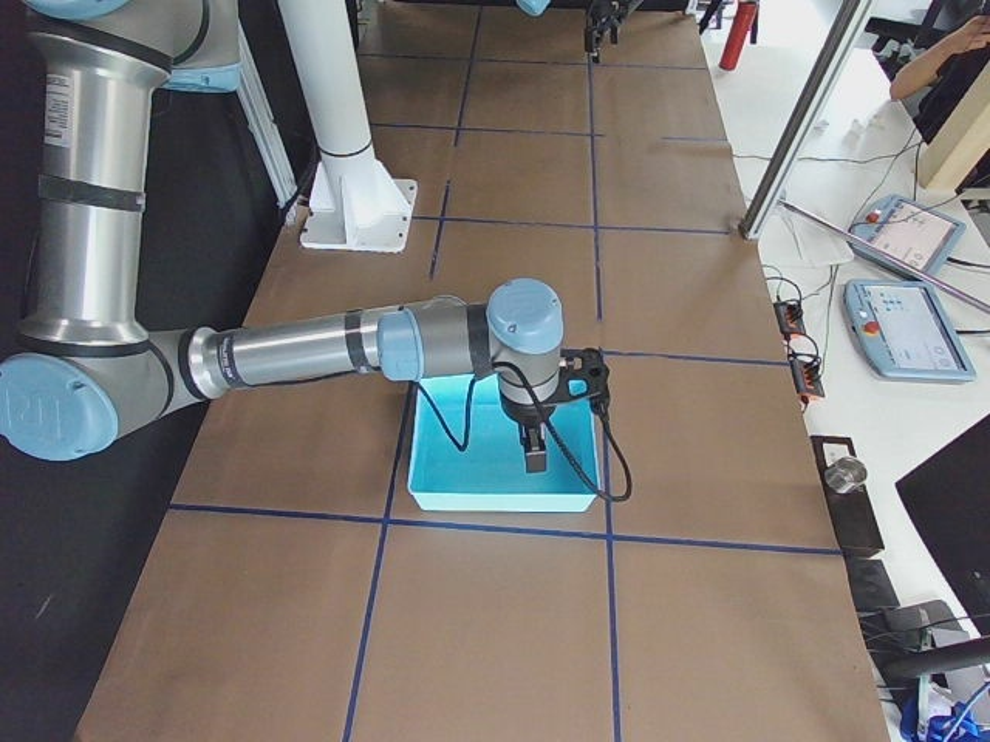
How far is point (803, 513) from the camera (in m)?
1.032
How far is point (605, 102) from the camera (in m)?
1.794
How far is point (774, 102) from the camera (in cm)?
197.4
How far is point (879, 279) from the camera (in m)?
1.473
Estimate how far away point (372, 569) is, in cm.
97.6
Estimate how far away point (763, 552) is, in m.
0.992
